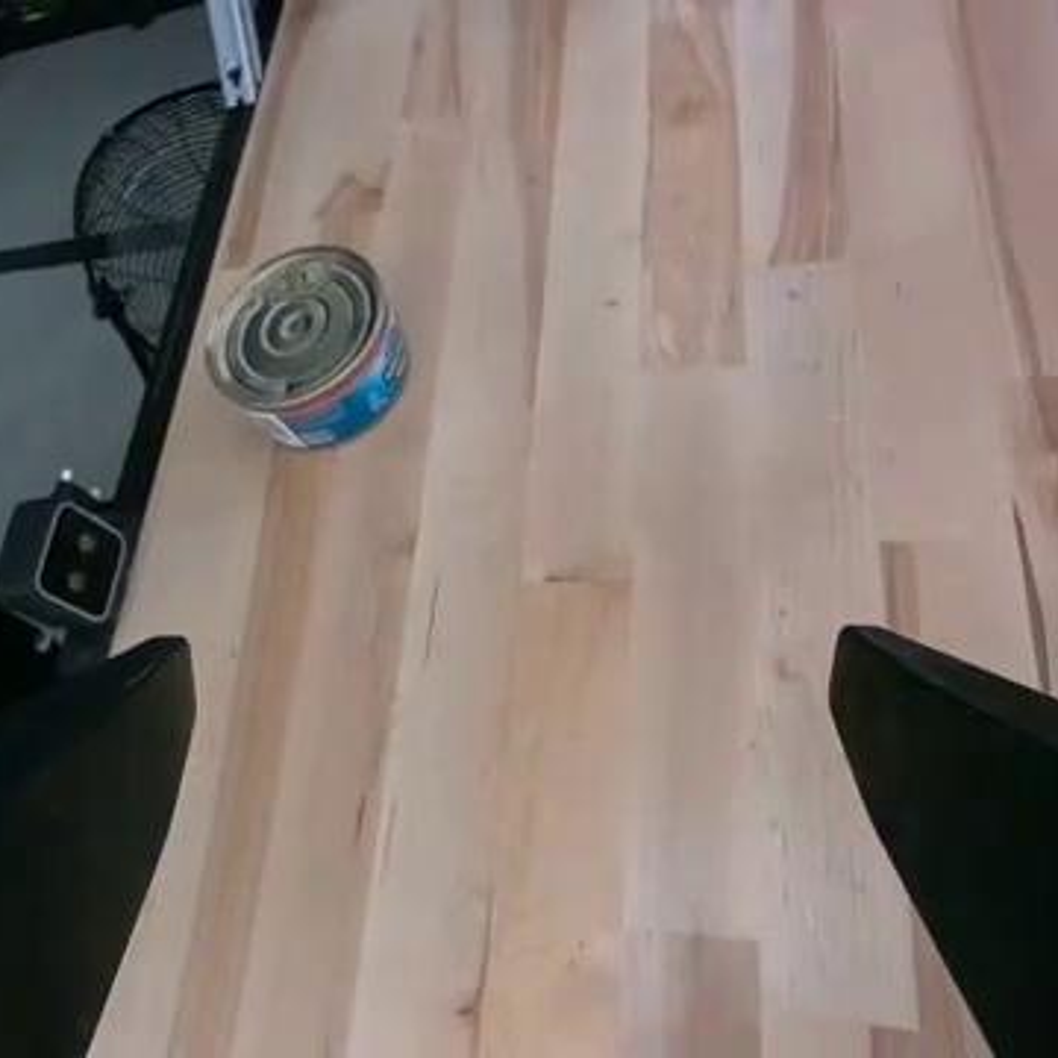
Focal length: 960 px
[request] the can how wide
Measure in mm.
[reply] ~81mm
